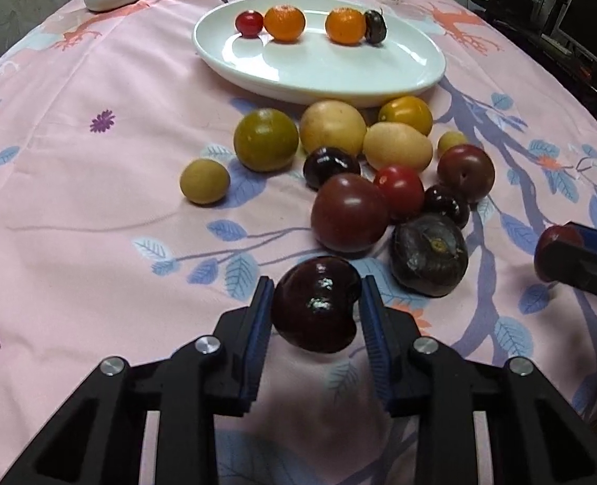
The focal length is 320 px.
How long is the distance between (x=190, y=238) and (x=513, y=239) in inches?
8.11

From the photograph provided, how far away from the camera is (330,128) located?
0.193 m

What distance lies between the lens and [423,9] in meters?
0.438

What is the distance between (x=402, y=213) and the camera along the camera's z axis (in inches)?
6.79

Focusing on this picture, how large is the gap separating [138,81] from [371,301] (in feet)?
0.939

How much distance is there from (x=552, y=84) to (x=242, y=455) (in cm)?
56.4

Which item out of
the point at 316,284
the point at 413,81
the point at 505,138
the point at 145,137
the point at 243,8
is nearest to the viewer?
the point at 316,284

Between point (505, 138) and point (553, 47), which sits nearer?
point (505, 138)

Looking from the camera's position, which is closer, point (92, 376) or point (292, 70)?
point (92, 376)

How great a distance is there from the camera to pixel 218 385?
7.3 cm

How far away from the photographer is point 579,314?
133 millimetres

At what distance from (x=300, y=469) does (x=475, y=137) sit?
276 mm

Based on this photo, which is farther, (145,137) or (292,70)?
(292,70)

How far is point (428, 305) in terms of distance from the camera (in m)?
0.153

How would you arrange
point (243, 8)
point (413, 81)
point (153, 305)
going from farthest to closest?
point (243, 8) > point (413, 81) > point (153, 305)

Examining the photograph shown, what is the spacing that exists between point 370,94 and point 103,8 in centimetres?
53.0

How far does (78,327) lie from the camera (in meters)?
0.133

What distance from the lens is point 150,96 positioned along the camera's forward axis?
241 mm

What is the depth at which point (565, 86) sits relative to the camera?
0.705 metres

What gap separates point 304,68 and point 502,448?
30.5 cm

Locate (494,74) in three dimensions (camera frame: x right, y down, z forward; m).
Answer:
(0.256, -0.212, 0.322)

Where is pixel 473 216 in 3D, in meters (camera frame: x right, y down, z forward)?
(0.117, -0.015, 0.195)

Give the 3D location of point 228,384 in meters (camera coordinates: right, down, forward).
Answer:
(-0.017, 0.035, 0.073)
